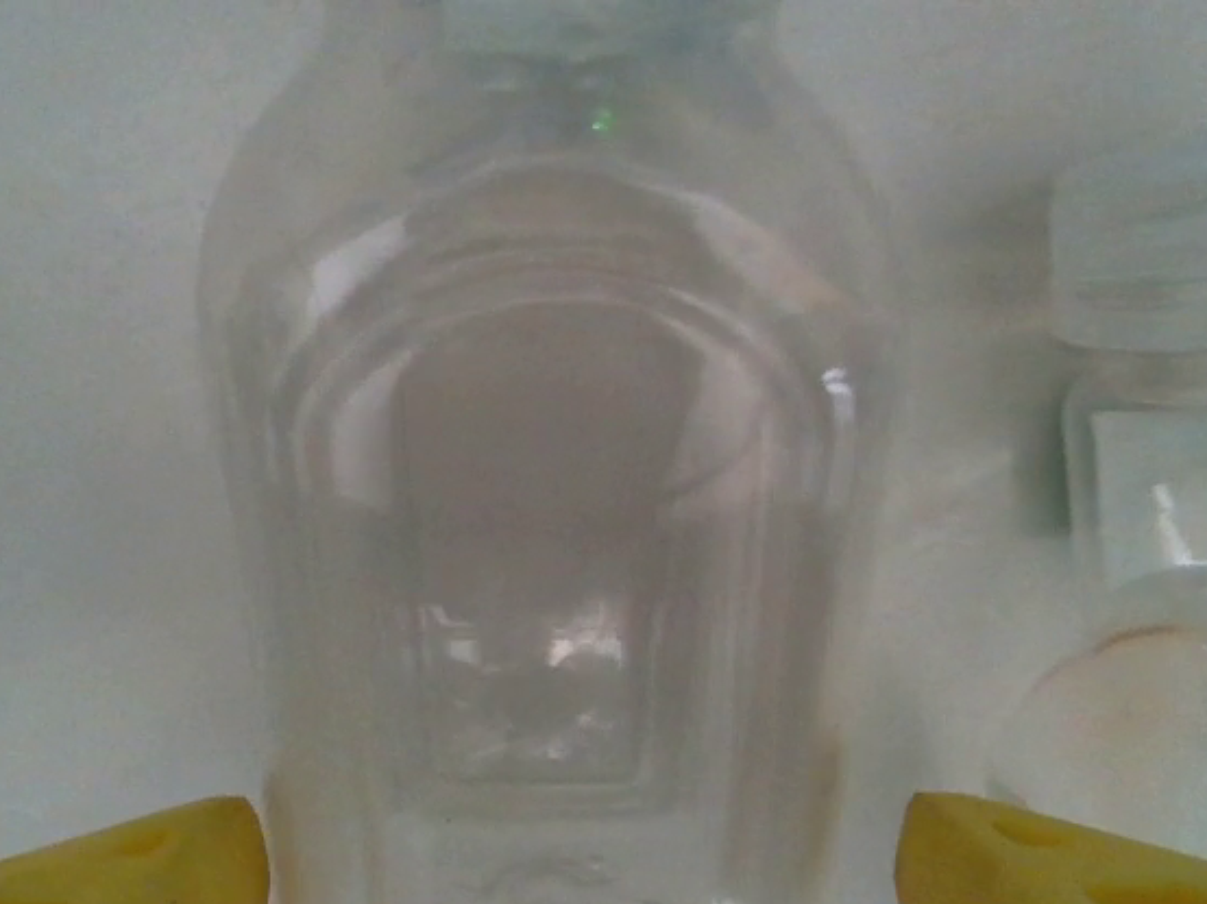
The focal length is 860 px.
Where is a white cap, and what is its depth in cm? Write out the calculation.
Location: (1157, 227)
Opposite edges: (1155, 147), (1155, 351)
Size in the image = 351 - 147 = 204 px
Real size ≈ 2.6 cm
Distance = focal length × real size / size in the image = 860 × 2.6 / 204 = 11.0 cm
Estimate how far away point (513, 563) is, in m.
0.111
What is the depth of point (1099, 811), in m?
0.145
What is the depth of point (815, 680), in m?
0.128
